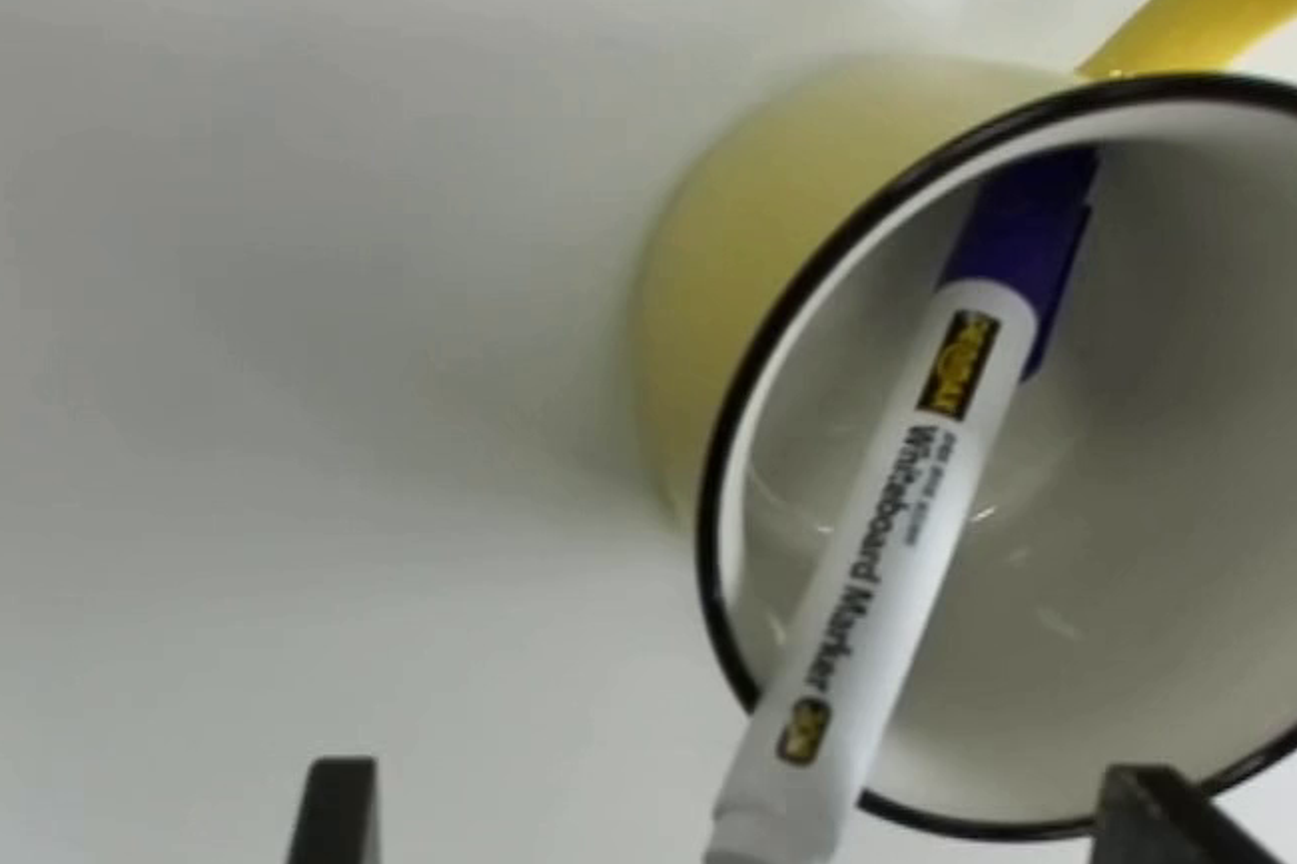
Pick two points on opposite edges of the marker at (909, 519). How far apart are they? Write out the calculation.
Physical span ≈ 1.4 cm
Edges: (851, 495), (958, 540)
Apparent span = √((958 − 851)² + (540 − 495)²) = 116 px
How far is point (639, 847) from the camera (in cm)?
30.3
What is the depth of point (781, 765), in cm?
15.9
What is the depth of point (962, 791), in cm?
19.2
